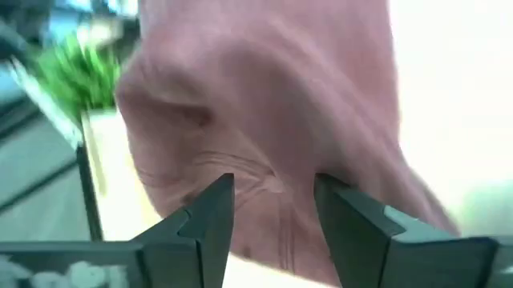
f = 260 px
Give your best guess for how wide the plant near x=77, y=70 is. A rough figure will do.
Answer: 10 cm
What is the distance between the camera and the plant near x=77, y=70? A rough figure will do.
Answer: 33 cm
